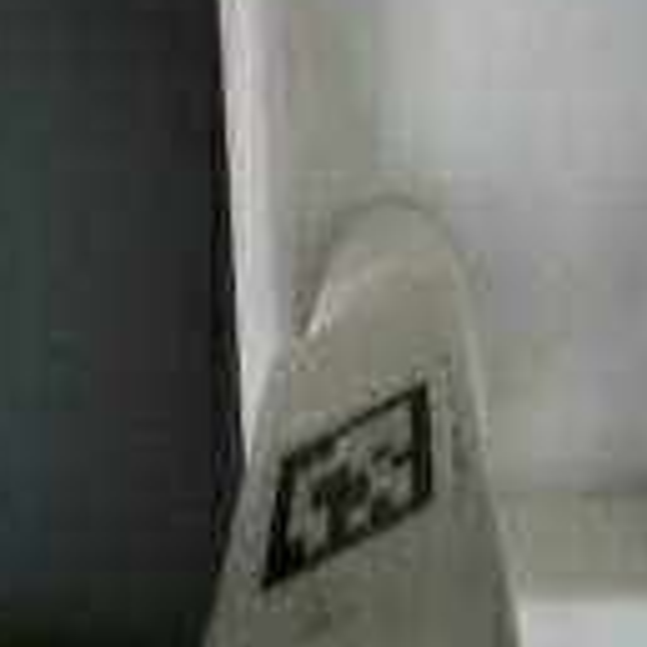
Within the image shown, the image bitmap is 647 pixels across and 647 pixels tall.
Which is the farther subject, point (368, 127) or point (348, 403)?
point (368, 127)

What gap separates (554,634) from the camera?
13.6 cm

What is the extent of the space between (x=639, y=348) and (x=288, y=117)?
74 mm

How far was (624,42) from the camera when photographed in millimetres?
146

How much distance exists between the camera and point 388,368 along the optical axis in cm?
10.9

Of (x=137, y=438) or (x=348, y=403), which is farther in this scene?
(x=137, y=438)

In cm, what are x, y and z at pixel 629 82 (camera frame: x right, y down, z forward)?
(5.8, -2.6, 14.7)

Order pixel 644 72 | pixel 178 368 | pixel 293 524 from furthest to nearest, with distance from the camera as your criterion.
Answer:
1. pixel 178 368
2. pixel 644 72
3. pixel 293 524

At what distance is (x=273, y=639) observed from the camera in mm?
78

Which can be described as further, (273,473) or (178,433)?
(178,433)

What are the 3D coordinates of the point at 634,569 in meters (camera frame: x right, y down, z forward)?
(0.056, 0.025, 0.140)

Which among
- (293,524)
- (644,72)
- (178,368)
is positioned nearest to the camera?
(293,524)

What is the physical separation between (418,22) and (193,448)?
69 millimetres

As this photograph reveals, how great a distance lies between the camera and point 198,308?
0.17 m

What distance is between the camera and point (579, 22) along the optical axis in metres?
0.15

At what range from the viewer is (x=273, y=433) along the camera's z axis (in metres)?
0.11

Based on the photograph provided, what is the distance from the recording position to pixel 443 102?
15.1 cm

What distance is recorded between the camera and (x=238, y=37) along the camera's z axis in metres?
0.13

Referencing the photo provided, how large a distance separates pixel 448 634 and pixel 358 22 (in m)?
0.10

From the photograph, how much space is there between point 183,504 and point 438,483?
9.9cm

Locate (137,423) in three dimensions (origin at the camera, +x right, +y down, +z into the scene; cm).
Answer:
(-3.9, 1.2, 17.0)

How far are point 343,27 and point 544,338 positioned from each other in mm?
53

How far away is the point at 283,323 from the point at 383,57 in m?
0.04
